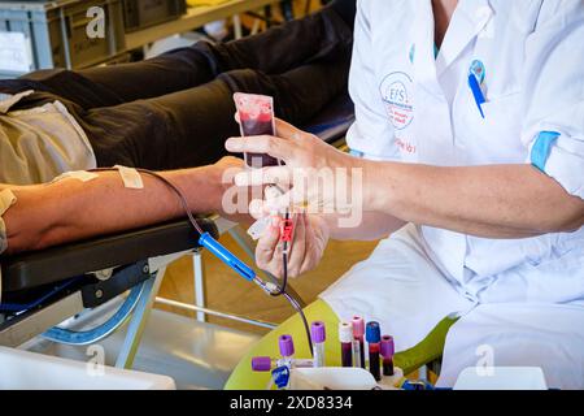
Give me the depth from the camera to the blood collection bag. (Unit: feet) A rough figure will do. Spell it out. six feet
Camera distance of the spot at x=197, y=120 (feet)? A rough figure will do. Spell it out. nine feet
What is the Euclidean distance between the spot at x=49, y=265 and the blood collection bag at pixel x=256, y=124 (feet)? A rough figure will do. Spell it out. one foot
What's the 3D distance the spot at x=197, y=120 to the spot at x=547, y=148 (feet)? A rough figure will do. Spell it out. three feet
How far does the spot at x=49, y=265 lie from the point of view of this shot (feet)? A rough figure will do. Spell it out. six feet
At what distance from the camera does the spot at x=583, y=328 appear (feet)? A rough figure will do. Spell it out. six feet
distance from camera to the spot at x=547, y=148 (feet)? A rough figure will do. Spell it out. six feet
